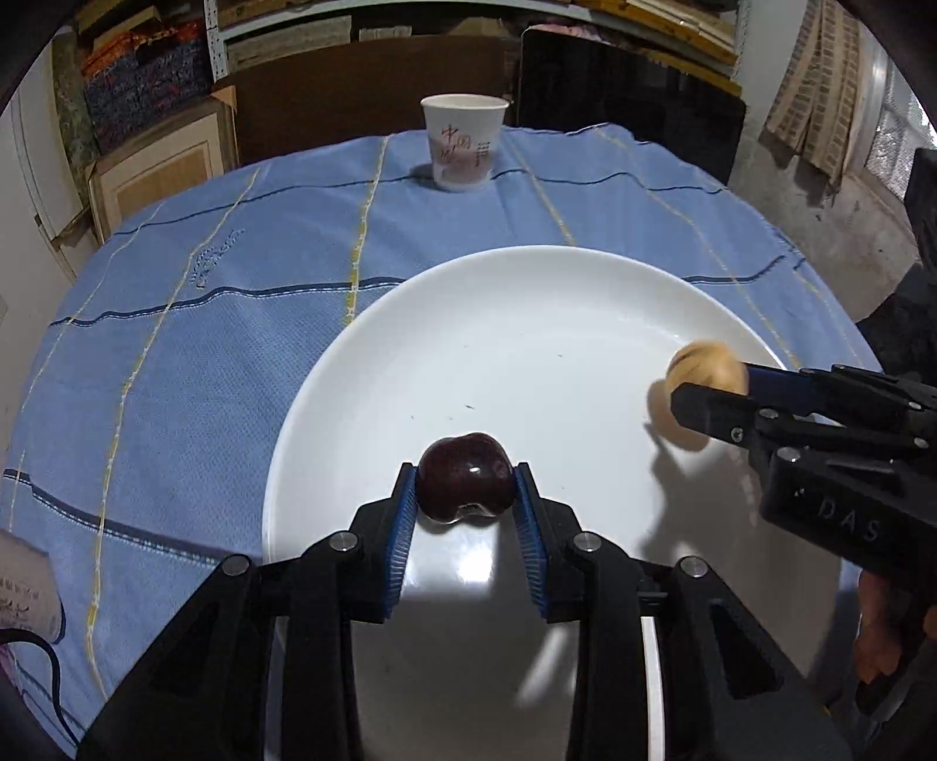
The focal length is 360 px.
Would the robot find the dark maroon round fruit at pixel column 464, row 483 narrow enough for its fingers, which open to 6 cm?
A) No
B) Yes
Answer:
B
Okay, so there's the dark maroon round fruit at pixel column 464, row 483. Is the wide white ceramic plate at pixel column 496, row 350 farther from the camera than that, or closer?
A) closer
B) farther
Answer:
B
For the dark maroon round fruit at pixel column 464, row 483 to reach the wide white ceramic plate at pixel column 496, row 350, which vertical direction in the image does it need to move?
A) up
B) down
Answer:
A
